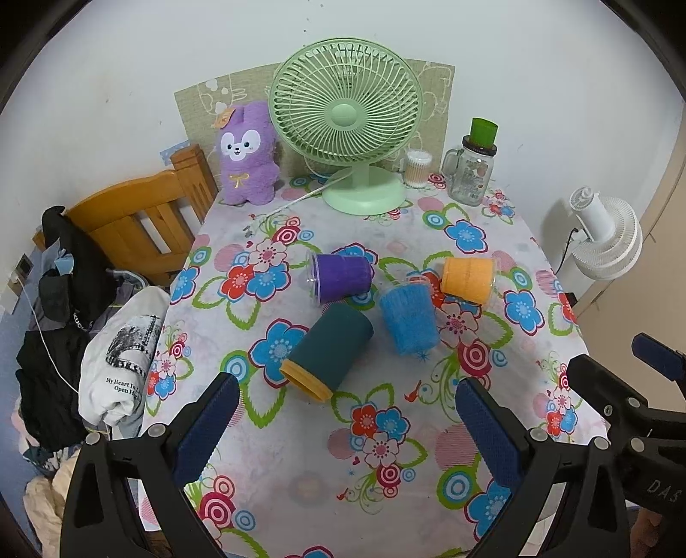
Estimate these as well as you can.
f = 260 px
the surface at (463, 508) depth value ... 20.9 centimetres
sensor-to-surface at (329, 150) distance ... 34.8 centimetres
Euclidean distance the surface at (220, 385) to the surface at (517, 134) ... 75.6 centimetres
